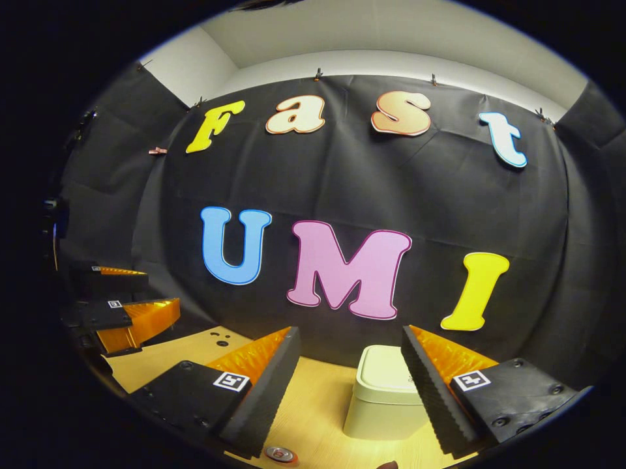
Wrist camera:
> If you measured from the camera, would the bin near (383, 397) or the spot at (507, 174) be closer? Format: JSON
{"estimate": "bin near (383, 397)"}
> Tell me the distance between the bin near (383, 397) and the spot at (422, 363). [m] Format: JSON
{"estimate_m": 0.29}
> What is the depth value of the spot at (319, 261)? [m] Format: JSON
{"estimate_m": 0.60}
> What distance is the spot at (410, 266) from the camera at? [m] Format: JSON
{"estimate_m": 0.52}
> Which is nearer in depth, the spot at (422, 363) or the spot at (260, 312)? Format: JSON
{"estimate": "spot at (422, 363)"}
